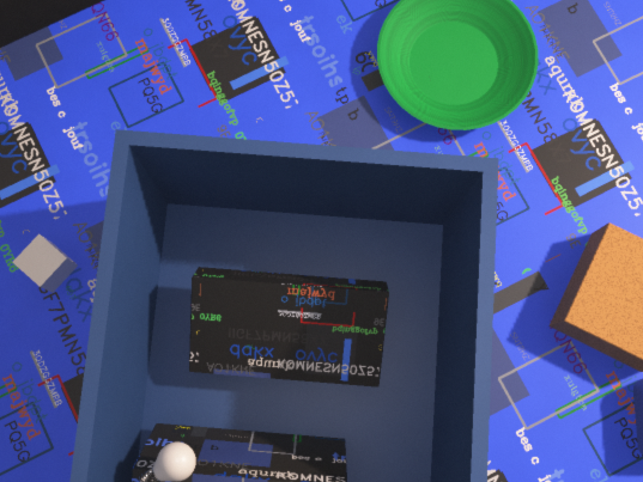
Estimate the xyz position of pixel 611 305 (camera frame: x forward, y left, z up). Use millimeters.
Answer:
(689, -266, -60)

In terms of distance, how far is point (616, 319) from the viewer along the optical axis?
68.6 centimetres

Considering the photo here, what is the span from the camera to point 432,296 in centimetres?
72.9

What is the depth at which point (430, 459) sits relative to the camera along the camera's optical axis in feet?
2.28

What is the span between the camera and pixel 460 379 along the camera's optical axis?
0.60 metres

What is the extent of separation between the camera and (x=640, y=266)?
69.8 cm

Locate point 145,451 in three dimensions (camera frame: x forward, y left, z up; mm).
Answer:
(625, 151, -181)

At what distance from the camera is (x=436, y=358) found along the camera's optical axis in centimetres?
71.6

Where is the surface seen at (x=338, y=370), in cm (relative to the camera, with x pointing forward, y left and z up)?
(67.5, -1.5, -11.9)

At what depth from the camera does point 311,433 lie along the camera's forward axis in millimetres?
697

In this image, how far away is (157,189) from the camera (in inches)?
27.30

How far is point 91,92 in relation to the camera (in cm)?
77.2
